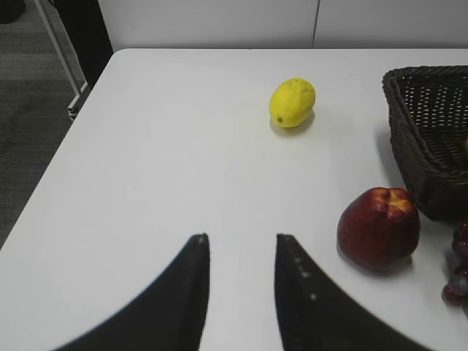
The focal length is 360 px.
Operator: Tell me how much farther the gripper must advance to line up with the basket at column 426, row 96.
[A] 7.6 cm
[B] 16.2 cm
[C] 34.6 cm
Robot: C
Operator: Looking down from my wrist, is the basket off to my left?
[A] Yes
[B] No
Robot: B
